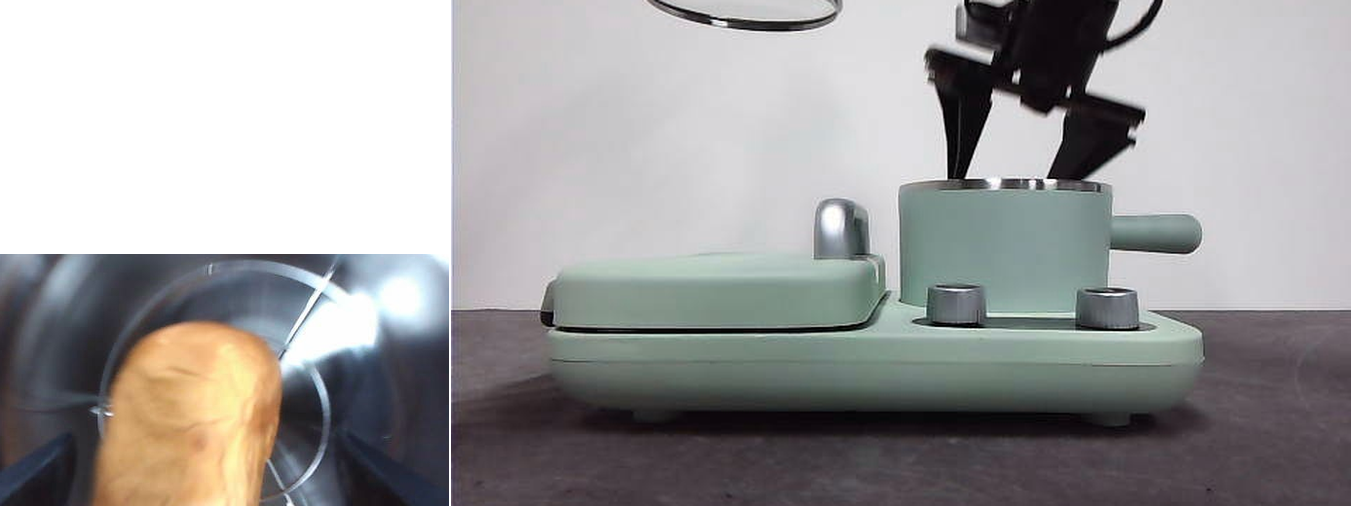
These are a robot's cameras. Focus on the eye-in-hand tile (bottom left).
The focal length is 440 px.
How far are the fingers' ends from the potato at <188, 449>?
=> ~1.0 centimeters
